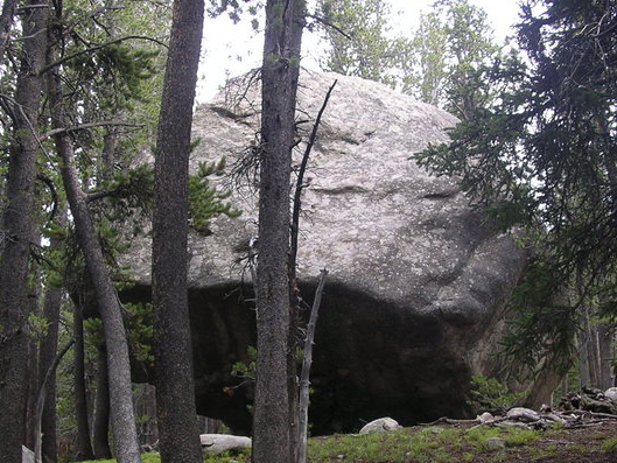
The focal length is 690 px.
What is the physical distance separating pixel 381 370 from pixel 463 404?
1.59m

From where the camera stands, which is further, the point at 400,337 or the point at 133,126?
the point at 400,337

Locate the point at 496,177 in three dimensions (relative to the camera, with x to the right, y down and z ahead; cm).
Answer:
(290, -82, 1093)

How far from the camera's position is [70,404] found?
1005 inches

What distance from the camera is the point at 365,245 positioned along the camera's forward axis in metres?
12.3

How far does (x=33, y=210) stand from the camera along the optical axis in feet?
33.8

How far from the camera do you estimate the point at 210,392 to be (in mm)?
13378

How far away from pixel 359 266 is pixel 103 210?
14.5ft

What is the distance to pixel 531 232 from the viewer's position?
42.0 ft

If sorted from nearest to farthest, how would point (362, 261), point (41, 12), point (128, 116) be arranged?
point (41, 12)
point (362, 261)
point (128, 116)

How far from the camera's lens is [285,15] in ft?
25.5

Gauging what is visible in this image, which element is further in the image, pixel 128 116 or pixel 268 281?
pixel 128 116

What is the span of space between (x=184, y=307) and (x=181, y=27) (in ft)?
11.0

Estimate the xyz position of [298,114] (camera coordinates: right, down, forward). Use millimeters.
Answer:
(-250, -2649, 15908)

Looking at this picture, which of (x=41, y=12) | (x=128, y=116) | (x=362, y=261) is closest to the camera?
(x=41, y=12)

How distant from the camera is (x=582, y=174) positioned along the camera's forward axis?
9.39 meters

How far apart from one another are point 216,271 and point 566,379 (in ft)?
42.5

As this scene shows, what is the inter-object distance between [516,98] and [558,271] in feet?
7.36

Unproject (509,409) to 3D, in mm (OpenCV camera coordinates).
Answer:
(3488, 3114, 12117)

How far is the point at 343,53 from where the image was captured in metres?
23.7

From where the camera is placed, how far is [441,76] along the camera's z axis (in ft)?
81.1

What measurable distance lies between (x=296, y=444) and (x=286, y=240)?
6.95ft
